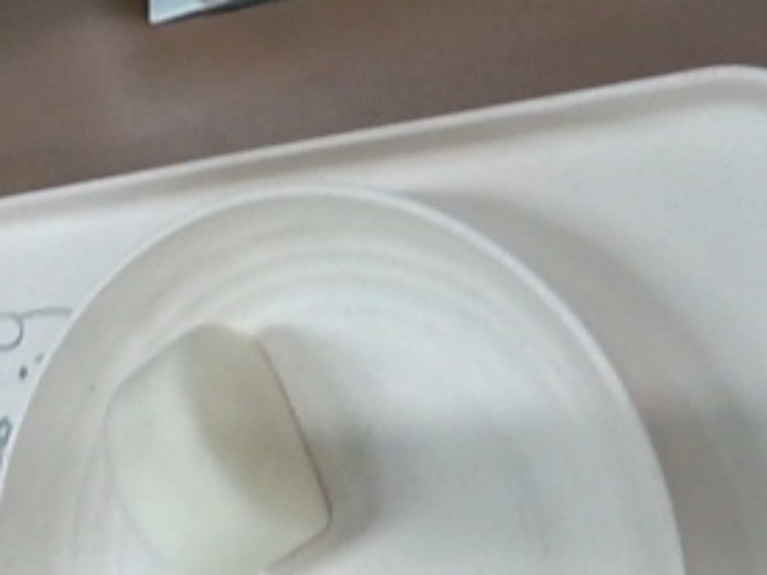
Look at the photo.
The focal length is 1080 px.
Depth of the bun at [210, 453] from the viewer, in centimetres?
About 25.9cm.
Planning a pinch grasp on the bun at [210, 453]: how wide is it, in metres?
About 0.049m.
